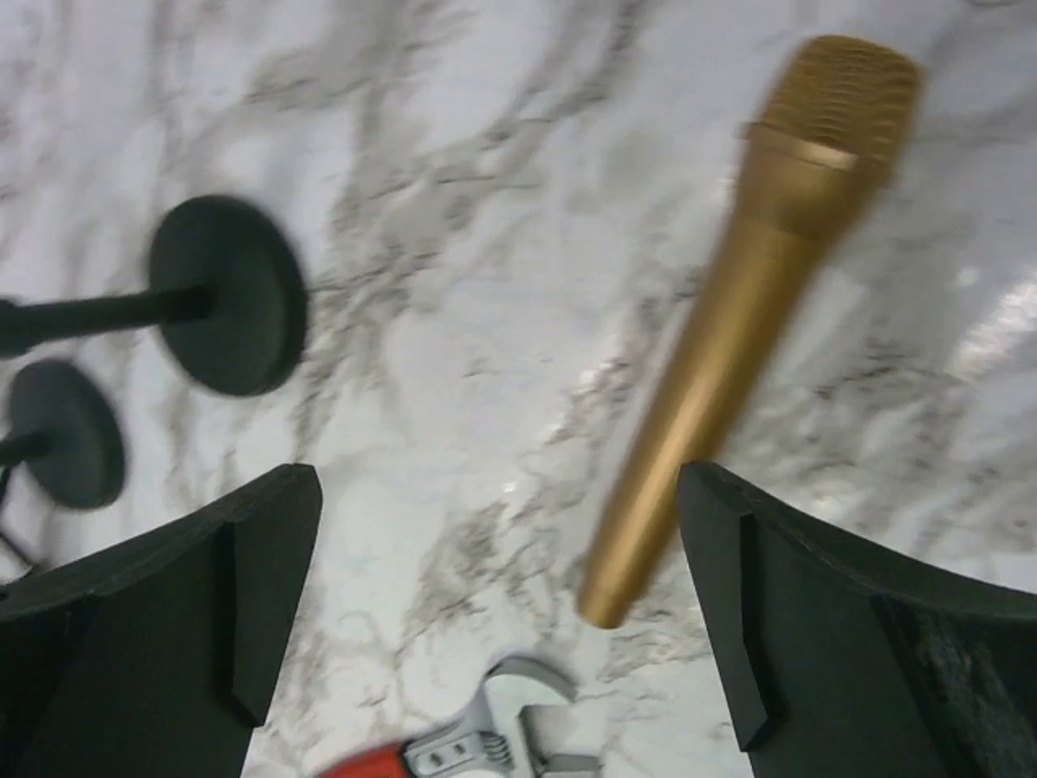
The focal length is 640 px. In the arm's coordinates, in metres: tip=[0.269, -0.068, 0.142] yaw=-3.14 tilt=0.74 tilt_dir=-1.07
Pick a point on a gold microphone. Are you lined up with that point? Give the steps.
Gold microphone: pixel (827, 138)
Spot straight below the gripper: (635, 370)
Gap right in the image ≈ 0.065 m
Gap up in the image ≈ 0.082 m
Image right, in the arm's axes = (cos(yaw), sin(yaw)) = (cos(-3.14), sin(-3.14)) = (-1.000, -0.002)
Image up, in the arm's axes = (-sin(yaw), cos(yaw)) = (0.002, -1.000)
Move = gap right × image right + gap up × image up = 0.065 × (-1.000, -0.002) + 0.082 × (0.002, -1.000) = (-0.065, -0.082) m
Goal = tip + move = (0.269, -0.068) + (-0.065, -0.082) = (0.204, -0.150) m
Length of the move = √((-0.065)² + (-0.082)²) = 0.105 m
Lined up (within 0.02 m)? 0.105 ≥ 0.02, so no
